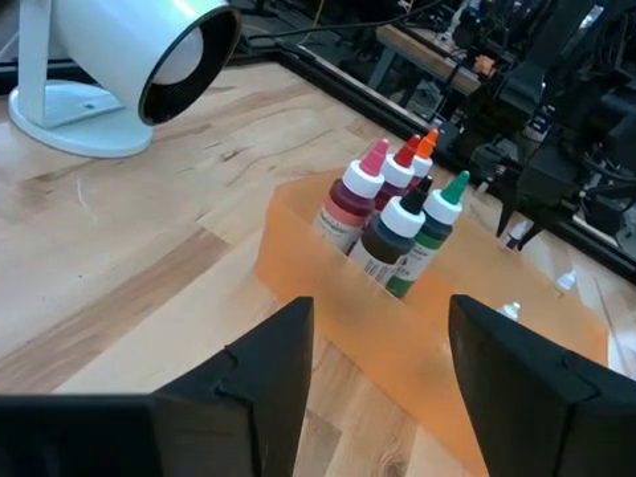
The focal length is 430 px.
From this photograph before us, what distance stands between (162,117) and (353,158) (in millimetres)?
302

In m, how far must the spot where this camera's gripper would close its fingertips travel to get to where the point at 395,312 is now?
0.169

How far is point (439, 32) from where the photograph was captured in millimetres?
2657

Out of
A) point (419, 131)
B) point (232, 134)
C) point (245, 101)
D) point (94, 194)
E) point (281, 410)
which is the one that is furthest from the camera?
point (419, 131)

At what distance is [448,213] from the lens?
33.3 centimetres

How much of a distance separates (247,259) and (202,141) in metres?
0.176

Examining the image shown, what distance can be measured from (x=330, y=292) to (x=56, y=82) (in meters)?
0.305

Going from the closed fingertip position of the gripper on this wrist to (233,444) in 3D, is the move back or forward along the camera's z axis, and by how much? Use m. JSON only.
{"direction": "back", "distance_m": 0.054}

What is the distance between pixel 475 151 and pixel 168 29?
1.795ft

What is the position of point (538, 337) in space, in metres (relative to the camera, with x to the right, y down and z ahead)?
(0.041, 0.018, 0.077)

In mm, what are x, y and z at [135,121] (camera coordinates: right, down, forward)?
(-167, -108, 407)

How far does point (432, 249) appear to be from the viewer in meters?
0.355

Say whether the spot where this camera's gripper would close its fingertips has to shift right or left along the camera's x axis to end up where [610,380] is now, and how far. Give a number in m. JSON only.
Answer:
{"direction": "right", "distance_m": 0.026}

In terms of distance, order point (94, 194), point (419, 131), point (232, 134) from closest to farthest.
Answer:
1. point (94, 194)
2. point (232, 134)
3. point (419, 131)

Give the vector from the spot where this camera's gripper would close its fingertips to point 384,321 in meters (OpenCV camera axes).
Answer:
(0.027, 0.034, 0.172)

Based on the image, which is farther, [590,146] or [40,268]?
[590,146]

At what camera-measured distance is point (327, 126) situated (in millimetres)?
661

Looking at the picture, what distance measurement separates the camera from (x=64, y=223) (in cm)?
29.6

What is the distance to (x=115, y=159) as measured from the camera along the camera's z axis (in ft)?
1.223

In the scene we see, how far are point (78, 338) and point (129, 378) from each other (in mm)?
36

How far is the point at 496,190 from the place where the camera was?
0.736m

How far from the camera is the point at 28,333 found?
231 mm

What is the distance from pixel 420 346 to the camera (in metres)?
0.269

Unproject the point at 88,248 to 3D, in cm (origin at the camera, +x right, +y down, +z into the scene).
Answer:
(-15.0, 0.7, 28.9)

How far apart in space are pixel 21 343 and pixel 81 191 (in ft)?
0.447

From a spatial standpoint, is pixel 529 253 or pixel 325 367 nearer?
pixel 325 367

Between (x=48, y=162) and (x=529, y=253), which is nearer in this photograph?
(x=48, y=162)
